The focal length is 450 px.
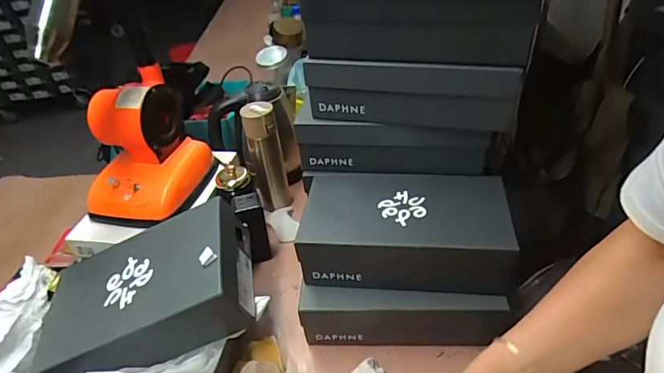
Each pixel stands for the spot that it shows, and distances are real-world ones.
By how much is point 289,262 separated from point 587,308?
529 millimetres

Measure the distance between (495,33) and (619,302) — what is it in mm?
333

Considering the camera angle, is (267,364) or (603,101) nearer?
(267,364)

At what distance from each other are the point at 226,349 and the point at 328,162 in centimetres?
32.6

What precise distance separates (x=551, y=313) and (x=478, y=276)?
0.211 m

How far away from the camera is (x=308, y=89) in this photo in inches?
26.44

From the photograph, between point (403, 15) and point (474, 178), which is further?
point (474, 178)

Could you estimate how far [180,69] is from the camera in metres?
0.977

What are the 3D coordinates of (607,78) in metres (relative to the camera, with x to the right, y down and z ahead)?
(0.571, -0.225, 0.936)

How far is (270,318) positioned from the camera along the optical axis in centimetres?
76.7

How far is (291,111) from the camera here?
1.009 metres

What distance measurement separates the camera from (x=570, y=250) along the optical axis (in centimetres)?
103.1

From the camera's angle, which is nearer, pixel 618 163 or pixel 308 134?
pixel 308 134

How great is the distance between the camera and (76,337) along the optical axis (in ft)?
1.945

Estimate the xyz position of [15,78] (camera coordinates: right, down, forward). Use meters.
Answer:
(-1.636, -0.561, 2.282)

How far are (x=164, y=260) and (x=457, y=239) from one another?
15.76 inches

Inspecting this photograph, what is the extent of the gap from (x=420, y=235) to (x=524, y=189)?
0.519 metres

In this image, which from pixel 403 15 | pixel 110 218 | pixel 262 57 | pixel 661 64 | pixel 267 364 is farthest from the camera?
pixel 262 57

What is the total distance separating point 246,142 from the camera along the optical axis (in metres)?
0.944

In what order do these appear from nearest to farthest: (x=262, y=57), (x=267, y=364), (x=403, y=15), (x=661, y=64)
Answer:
(x=403, y=15)
(x=267, y=364)
(x=661, y=64)
(x=262, y=57)

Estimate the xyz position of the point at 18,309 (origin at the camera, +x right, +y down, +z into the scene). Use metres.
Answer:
(-0.427, 0.167, 0.600)

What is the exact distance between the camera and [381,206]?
0.666 m

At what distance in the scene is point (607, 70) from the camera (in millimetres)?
931
